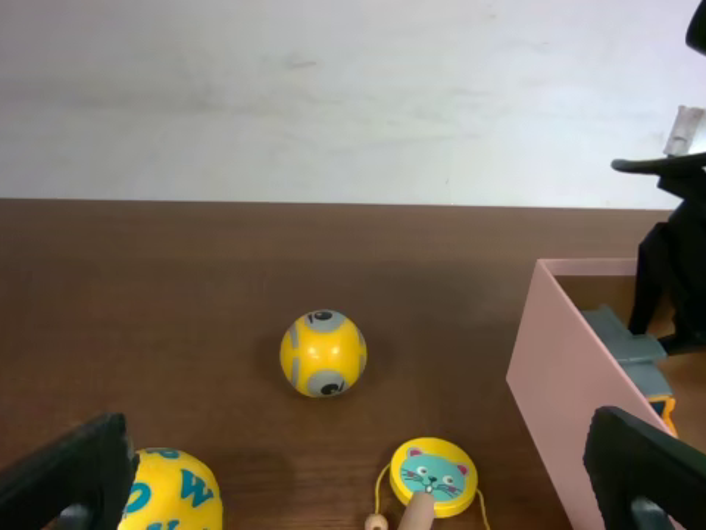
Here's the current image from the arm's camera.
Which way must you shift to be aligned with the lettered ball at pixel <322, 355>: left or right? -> Left.
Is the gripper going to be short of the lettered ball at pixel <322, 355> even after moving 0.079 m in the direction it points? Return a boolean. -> True
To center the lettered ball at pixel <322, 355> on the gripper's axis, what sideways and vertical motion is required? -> 0.026 m left / 0.113 m down.
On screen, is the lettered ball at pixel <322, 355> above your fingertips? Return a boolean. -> True.
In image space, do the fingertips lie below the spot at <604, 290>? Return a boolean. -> True.
